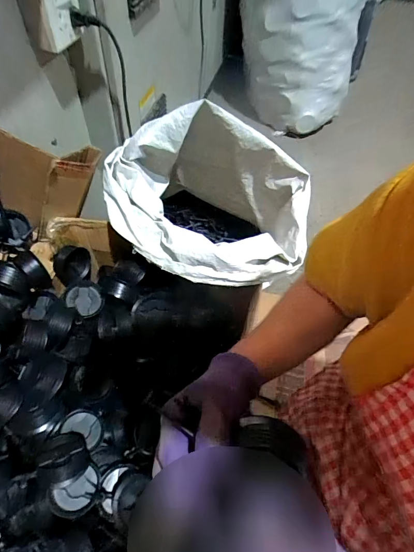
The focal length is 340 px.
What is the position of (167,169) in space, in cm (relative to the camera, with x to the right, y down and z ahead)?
(-7.7, -20.7, 66.8)

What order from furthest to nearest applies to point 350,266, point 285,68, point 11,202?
point 285,68, point 11,202, point 350,266

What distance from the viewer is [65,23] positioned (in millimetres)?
525

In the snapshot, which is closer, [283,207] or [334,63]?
[283,207]

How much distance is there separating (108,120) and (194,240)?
371 millimetres

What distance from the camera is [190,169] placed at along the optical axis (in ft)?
2.40

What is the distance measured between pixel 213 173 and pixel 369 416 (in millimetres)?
566

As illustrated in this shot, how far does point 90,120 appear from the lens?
2.322 ft

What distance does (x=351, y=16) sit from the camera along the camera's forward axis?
1030 mm

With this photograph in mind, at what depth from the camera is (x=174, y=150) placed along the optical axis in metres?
0.61

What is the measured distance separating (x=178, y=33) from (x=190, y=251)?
2.293 ft

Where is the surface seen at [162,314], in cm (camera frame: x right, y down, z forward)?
(-8.8, 7.6, 67.6)

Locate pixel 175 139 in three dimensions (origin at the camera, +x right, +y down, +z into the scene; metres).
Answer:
(-0.054, -0.234, 0.587)

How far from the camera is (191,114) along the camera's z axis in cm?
55.0

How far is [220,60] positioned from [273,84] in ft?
1.71

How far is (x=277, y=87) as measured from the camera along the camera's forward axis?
3.826ft

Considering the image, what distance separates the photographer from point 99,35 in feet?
1.82

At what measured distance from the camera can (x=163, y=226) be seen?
0.57 m

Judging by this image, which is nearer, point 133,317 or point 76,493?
point 76,493

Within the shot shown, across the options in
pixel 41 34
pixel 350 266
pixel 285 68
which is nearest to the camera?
pixel 350 266

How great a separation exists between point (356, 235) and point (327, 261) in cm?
6.1

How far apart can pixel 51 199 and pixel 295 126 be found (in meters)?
1.05
